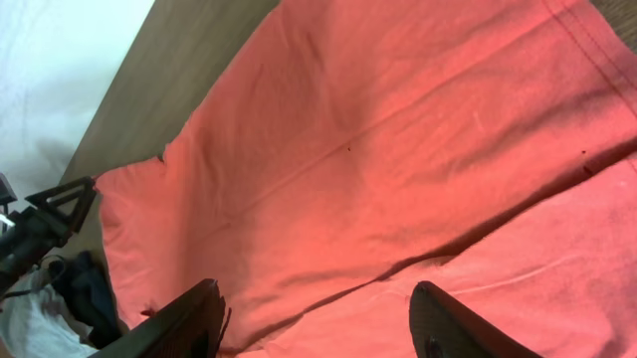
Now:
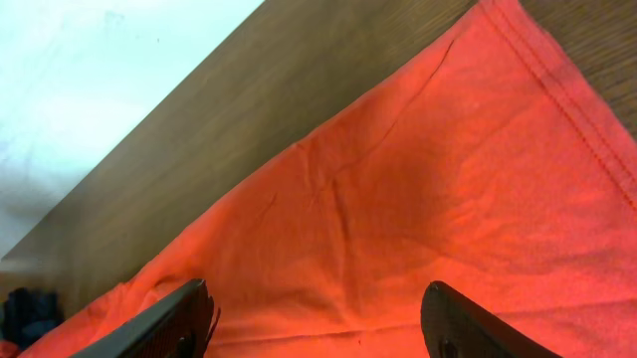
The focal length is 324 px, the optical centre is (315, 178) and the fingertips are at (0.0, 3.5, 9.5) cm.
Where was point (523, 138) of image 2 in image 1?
out of view
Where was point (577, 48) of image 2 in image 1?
out of view
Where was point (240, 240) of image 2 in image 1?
[239, 110]
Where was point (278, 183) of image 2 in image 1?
[262, 52]
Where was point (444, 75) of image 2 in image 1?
out of view
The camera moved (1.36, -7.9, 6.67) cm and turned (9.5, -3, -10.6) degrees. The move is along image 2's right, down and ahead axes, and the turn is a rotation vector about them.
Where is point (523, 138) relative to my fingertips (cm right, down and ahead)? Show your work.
Match in image 1: out of view, so can't triangulate
Depth ≈ 16.8 cm
Right of the camera = (x − centre x) × depth ÷ focal length = (523 − 315) × 16.8 ÷ 324 = 10.8 cm
Down from the camera = (y − centre y) × depth ÷ focal length = (138 − 178) × 16.8 ÷ 324 = -2.1 cm
From the fingertips = (right, down, depth) − fingertips = (10.8, -2.1, 16.8) − (0.0, 3.5, 9.5) = (10.8, -5.6, 7.3) cm
Would the fingertips close on that exact spot? no
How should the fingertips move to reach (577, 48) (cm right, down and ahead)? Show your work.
Match in image 1: out of view, so can't triangulate
Depth ≈ 16.0 cm
Right of the camera ≈ 13.1 cm
Down from the camera ≈ -6.5 cm
From the fingertips = (right, down, depth) − fingertips = (13.1, -6.5, 16.0) − (0.0, 3.5, 9.5) = (13.1, -10.0, 6.5) cm
Would the fingertips close on that exact spot? no
